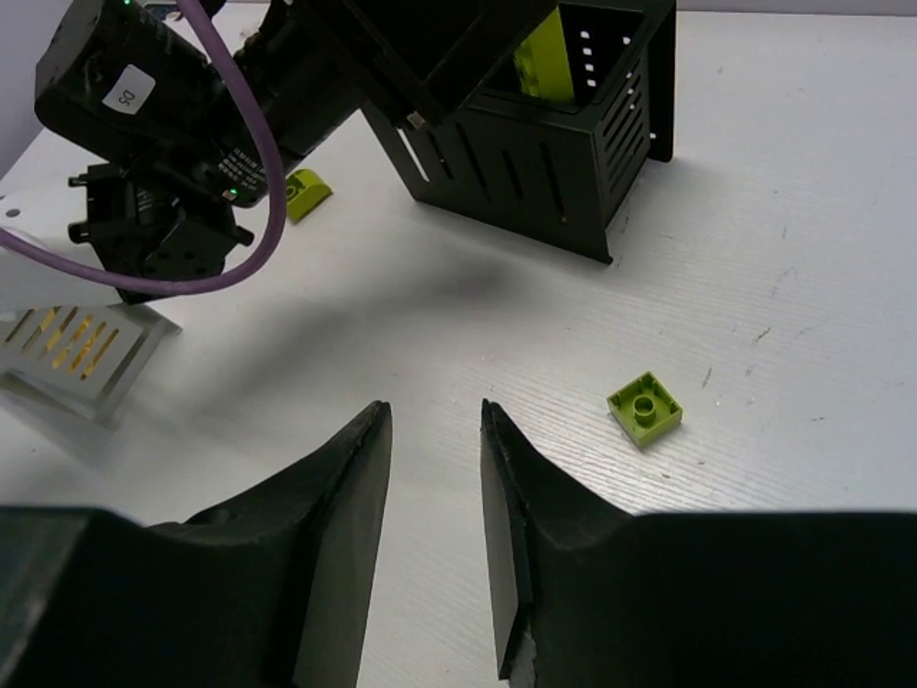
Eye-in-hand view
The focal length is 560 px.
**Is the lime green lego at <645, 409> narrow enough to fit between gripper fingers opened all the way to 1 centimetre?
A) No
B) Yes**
A)

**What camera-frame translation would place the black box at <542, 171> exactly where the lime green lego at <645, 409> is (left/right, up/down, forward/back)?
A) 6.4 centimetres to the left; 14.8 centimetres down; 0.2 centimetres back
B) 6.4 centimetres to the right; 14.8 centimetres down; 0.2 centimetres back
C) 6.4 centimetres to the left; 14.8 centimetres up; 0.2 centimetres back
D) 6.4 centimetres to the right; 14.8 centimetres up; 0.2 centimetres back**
B)

